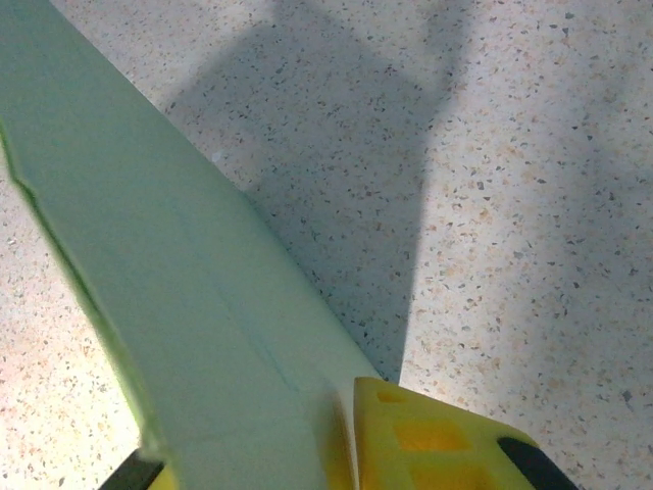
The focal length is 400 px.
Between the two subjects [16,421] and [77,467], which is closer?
[77,467]

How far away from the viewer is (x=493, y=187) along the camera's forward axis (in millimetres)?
203

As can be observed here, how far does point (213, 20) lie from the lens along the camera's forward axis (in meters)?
0.300

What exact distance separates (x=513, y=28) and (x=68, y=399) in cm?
35.1

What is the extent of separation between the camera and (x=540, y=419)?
0.563 feet

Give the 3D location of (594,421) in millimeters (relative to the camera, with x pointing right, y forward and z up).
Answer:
(112, 166, -72)

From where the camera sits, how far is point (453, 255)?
20.1 centimetres

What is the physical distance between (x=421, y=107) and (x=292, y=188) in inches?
3.47

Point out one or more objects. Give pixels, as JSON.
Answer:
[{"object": "paper box", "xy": [173, 306]}]

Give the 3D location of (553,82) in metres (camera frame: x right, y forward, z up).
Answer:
(0.118, 0.206, 0.087)

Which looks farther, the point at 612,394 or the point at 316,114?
the point at 316,114

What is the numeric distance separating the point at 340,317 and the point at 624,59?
7.63 inches

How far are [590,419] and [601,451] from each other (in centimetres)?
1.2

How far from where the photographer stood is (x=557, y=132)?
7.85 inches

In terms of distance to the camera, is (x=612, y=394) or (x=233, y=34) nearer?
(x=612, y=394)

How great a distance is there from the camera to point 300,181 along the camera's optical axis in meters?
0.240

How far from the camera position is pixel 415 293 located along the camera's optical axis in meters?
0.202

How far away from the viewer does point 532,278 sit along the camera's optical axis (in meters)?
0.187
